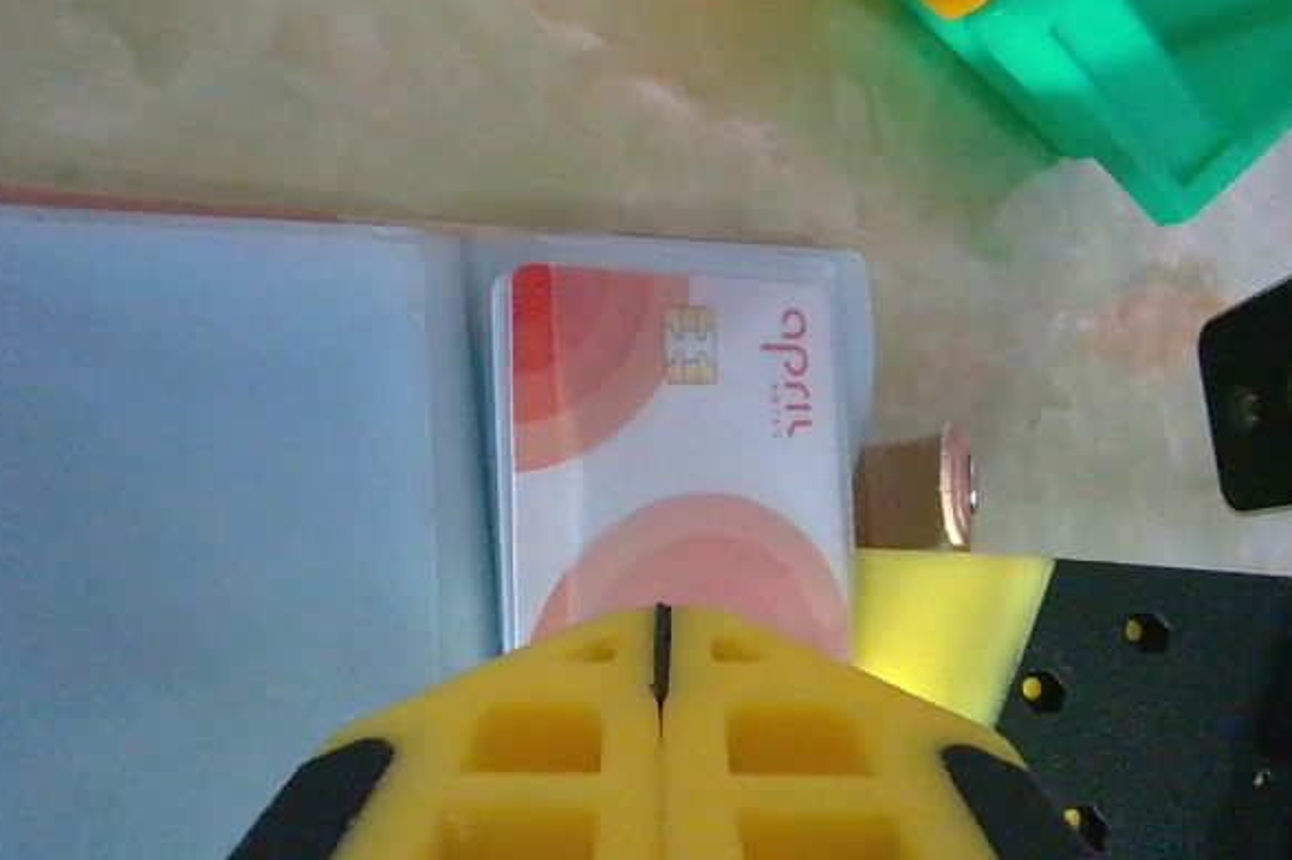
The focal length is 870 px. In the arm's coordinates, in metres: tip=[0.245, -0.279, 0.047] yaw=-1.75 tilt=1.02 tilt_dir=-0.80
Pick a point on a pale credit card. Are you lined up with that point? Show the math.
Pale credit card: pixel (676, 443)
Where the gripper would land if it went straight down: (555, 594)
Error right in the image ≈ 0.019 m
Error up in the image ≈ 0.021 m
Image right, in the arm's axes = (cos(yaw), sin(yaw)) = (cos(-1.75), sin(-1.75)) = (-0.178, -0.984)
Image up, in the arm's axes = (-sin(yaw), cos(yaw)) = (0.984, -0.178)
Move = error right × image right + error up × image up = 0.019 × (-0.178, -0.984) + 0.021 × (0.984, -0.178) = (0.017, -0.022) m
Goal = tip + move = (0.245, -0.279) + (0.017, -0.022) = (0.262, -0.301) m
Distance to move = √(0.017² + (-0.022)²) = 0.028 m
Lined up (within 0.02 m)? 0.028 ≥ 0.02, so no
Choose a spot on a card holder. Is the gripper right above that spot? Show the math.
Card holder: pixel (192, 443)
Where the gripper would land if it went straight down: (555, 594)
Error right in the image ≈ -0.043 m
Error up in the image ≈ 0.016 m
Image right, in the arm's axes = (cos(yaw), sin(yaw)) = (cos(-1.75), sin(-1.75)) = (-0.178, -0.984)
Image up, in the arm's axes = (-sin(yaw), cos(yaw)) = (0.984, -0.178)
Move = error right × image right + error up × image up = -0.043 × (-0.178, -0.984) + 0.016 × (0.984, -0.178) = (0.023, 0.039) m
Goal = tip + move = (0.245, -0.279) + (0.023, 0.039) = (0.268, -0.240) m
Distance to move = √(0.023² + 0.039²) = 0.045 m
Lined up (within 0.02 m)? 0.045 ≥ 0.02, so no
